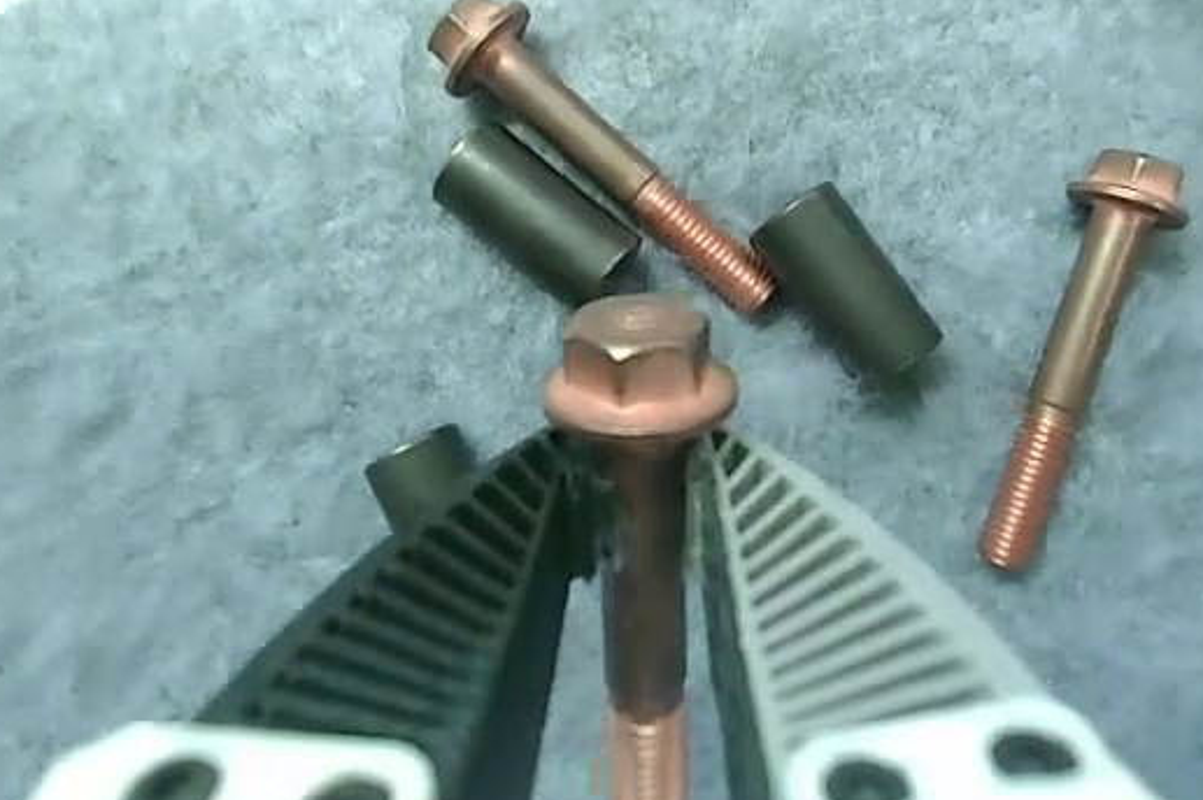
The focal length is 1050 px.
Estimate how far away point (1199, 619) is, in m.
0.18
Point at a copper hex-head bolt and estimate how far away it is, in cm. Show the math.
Location: (1132, 191)
Opposite edges: (984, 521), (1149, 156)
Size in pixels = √((1149 - 984)² + (521 - 156)²) = 401 px
Actual size ≈ 6.8 cm
Depth = focal length · actual size / size in pixels = 1050 · 6.8 / 401 = 17.8 cm
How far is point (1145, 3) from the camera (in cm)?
19.0
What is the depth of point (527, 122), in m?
0.18
